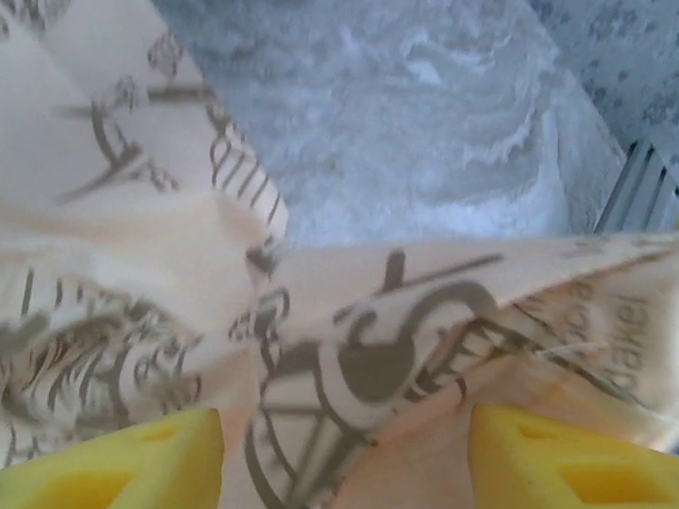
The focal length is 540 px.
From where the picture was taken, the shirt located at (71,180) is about 203 mm away.
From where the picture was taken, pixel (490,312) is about 75 mm away.
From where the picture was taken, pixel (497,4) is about 486 mm away.
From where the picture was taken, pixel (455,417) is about 92 mm away.
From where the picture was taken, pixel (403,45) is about 381 mm away.
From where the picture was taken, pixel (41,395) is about 170 mm away.
